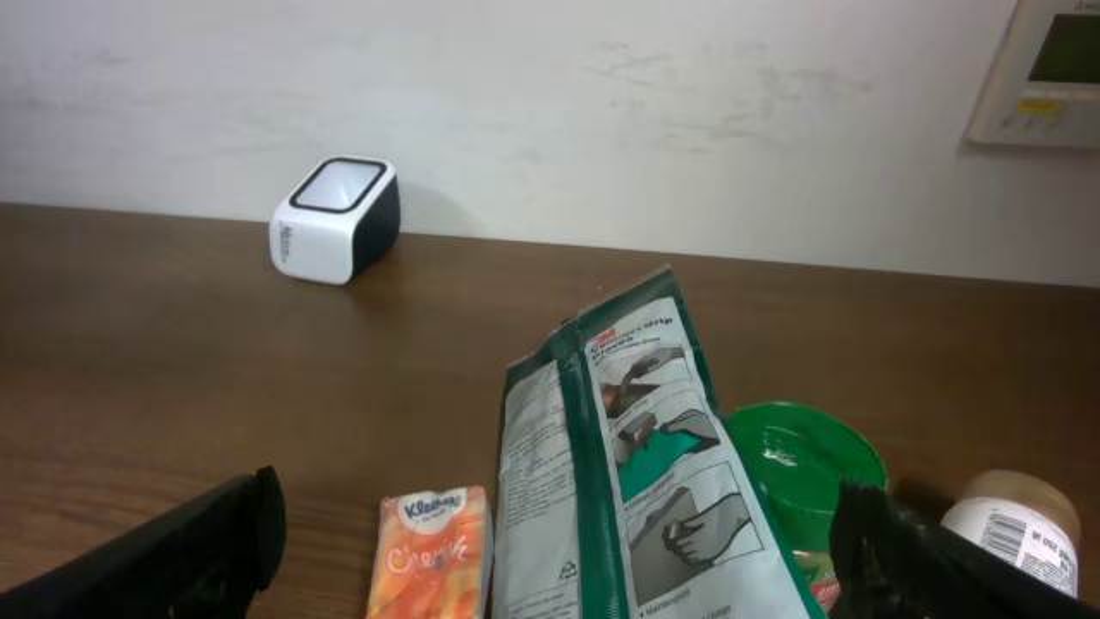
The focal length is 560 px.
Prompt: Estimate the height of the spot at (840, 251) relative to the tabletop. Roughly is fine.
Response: 2 cm

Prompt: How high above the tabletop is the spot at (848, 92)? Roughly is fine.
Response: 18 cm

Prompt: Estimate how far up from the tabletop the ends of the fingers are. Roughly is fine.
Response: 17 cm

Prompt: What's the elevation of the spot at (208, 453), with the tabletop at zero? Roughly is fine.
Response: 0 cm

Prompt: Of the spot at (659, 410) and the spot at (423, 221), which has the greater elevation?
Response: The spot at (659, 410)

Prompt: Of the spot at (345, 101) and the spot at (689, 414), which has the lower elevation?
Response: The spot at (689, 414)

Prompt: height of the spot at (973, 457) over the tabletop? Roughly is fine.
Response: 0 cm

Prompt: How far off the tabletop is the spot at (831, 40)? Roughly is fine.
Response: 22 cm

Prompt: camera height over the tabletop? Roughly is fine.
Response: 25 cm

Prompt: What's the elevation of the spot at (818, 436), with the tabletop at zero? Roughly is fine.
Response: 8 cm

